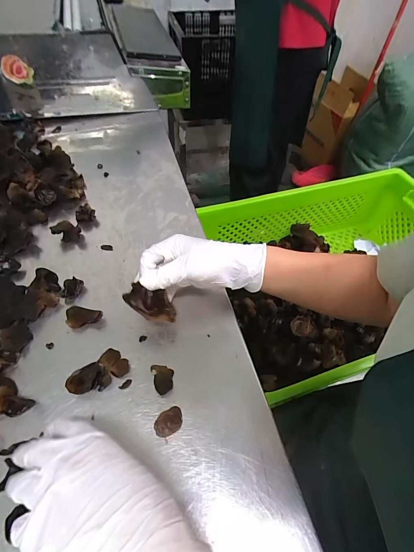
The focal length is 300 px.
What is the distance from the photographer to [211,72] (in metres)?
1.24

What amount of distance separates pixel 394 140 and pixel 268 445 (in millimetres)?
1345

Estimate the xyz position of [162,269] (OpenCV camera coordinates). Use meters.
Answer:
(-0.052, -0.007, 0.348)

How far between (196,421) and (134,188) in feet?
1.34

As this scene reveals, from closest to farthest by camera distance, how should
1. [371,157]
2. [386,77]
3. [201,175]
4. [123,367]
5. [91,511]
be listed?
[91,511], [123,367], [386,77], [371,157], [201,175]

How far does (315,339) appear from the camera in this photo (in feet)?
1.81

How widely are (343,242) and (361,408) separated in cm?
65.8

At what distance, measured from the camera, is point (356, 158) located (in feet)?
4.29

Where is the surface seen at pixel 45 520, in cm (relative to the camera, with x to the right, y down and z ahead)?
(-10.3, 15.5, 18.9)

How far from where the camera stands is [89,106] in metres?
0.69

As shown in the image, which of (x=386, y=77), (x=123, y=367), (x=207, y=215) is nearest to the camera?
(x=123, y=367)

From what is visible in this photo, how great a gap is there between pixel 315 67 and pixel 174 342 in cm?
94.7

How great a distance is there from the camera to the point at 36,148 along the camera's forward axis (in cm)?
60.8

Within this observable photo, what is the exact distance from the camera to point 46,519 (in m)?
0.19

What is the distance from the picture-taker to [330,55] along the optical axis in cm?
91.5

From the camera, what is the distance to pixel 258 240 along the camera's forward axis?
0.76 meters

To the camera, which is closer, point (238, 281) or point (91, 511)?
point (91, 511)

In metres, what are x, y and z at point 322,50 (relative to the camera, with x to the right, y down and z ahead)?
(0.336, -0.655, 0.867)

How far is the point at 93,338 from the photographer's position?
0.38 m

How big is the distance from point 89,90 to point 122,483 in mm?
764

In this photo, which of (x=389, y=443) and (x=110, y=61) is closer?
(x=389, y=443)

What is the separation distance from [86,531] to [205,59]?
148.1cm

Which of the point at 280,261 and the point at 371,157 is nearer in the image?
the point at 280,261
